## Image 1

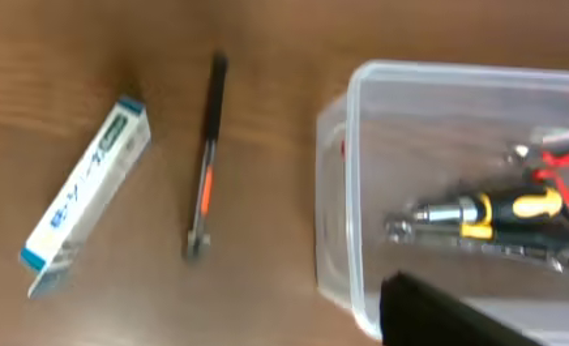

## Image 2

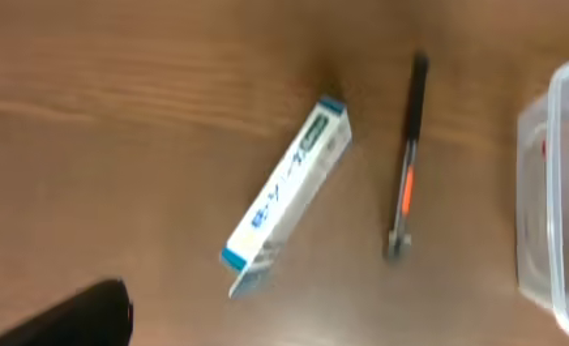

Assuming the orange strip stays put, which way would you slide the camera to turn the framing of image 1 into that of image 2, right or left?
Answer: left
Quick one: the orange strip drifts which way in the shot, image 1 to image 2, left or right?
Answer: right
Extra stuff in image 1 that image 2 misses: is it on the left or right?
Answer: right
